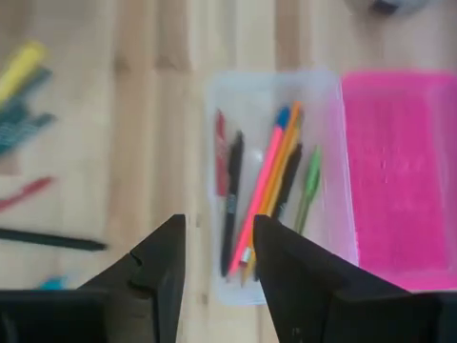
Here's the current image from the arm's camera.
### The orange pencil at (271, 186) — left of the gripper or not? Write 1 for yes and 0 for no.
0

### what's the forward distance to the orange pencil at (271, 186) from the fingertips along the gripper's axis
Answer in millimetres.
Close to 188 mm.

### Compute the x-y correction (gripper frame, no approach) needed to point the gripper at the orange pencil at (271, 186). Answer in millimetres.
The gripper should go 69 mm to the right and 64 mm down.

